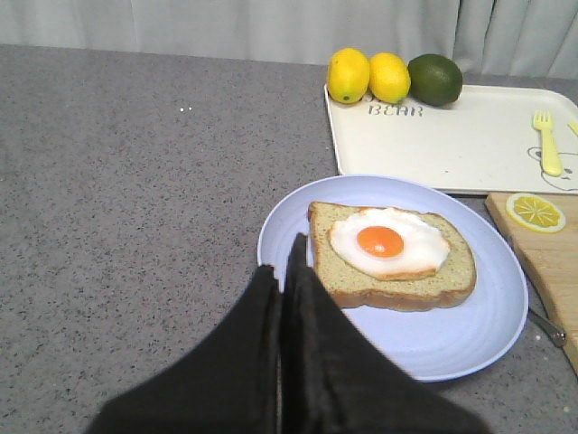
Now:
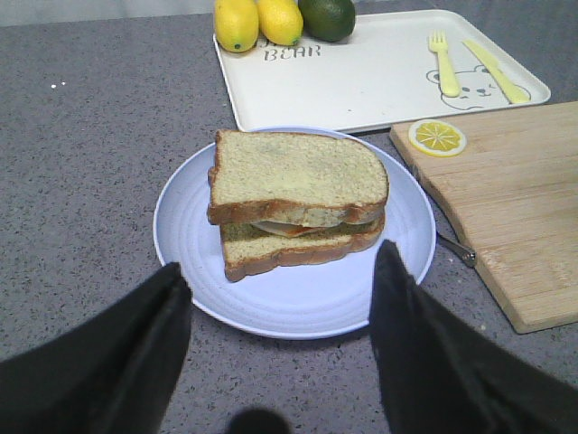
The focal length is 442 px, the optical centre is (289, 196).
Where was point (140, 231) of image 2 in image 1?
[241, 247]
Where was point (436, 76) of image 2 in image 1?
[538, 153]
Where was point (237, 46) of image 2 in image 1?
[345, 98]
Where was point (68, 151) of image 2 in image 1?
[188, 167]
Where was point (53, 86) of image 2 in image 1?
[181, 109]
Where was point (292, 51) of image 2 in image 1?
[395, 108]
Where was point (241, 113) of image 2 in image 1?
[342, 158]
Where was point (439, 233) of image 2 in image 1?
[530, 308]
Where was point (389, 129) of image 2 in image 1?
[486, 196]
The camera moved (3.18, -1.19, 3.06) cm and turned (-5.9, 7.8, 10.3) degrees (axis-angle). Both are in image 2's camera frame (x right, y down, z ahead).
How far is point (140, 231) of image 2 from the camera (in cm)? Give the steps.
Match in image 1: (241, 247)
Lens distortion: small
Corrected for the turn = (241, 247) rotated by (5.9, -7.8, -10.3) degrees = (186, 215)
Parallax in x = 186 - 140 = 46 px
Pixels from centre = 186 - 289 = -103 px
Depth = (focal length × move right - pixels from centre × move ahead) / parallax = (442 × 3.18 - (-103) × 3.06) / 46 = (1405.56 - (-315.18)) / 46 = 1720.74 / 46 = 37.4 cm
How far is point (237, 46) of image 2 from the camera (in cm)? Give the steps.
Match in image 1: (345, 98)
Lens distortion: small
Corrected for the turn = (345, 98) rotated by (5.9, -7.8, -10.3) degrees = (263, 46)
Parallax in x = 263 - 237 = 26 px
Pixels from centre = 263 - 289 = -26 px
Depth = (focal length × move right - pixels from centre × move ahead) / parallax = (442 × 3.18 - (-26) × 3.06) / 26 = (1405.56 - (-79.56)) / 26 = 1485.12 / 26 = 57.1 cm
